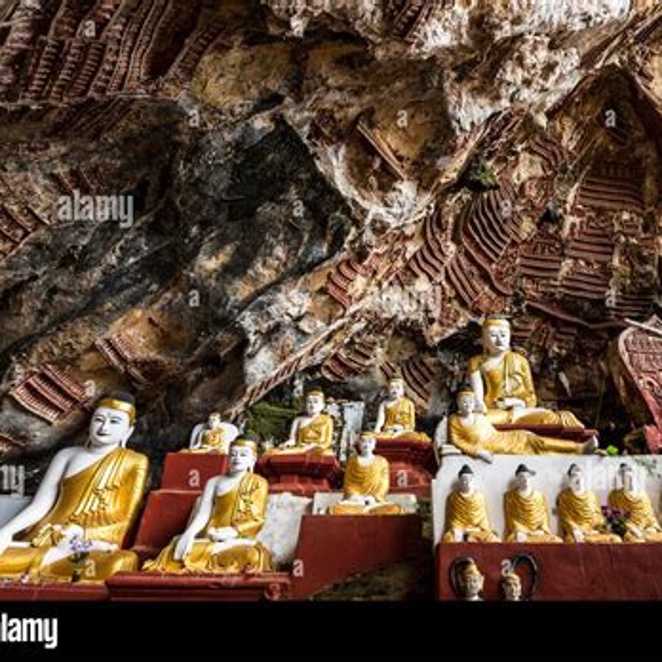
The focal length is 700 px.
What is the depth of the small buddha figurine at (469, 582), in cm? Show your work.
Opposite edges: (470, 557), (470, 601)
Physical size ≈ 27.7 cm
Size in pixels = 601 - 557 = 44 px
Depth = focal length × physical size / size in pixels = 700 × 27.7 / 44 = 440.7 cm
